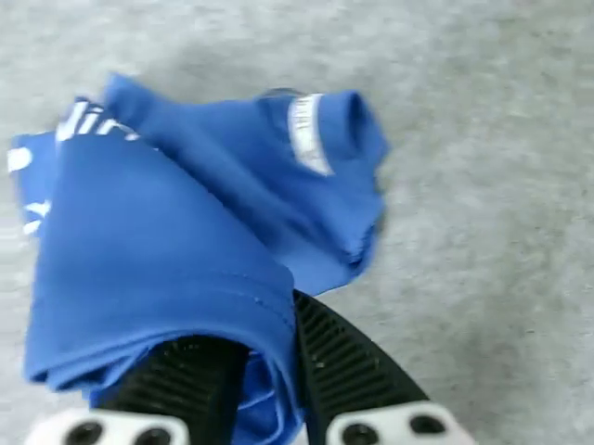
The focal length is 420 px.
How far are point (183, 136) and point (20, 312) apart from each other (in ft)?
0.48

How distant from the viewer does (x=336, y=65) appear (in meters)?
0.20

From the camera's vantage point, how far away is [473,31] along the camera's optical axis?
193 millimetres

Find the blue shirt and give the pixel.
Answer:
(167,251)

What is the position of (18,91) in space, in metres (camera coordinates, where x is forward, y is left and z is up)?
(0.204, 0.130, 0.061)

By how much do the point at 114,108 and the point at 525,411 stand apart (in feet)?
0.90

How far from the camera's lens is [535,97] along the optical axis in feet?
0.65

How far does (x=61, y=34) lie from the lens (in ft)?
0.65

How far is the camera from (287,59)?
198 millimetres

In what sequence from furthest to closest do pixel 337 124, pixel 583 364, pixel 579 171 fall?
pixel 583 364 > pixel 579 171 > pixel 337 124

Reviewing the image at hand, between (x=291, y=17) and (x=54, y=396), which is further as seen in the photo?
(x=54, y=396)

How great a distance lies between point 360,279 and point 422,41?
0.394 feet

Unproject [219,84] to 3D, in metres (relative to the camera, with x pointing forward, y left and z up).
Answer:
(0.201, 0.032, 0.064)

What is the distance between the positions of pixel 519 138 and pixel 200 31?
0.523 feet

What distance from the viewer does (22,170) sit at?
189 mm

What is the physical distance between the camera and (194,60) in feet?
0.65

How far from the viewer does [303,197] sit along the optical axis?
7.44 inches
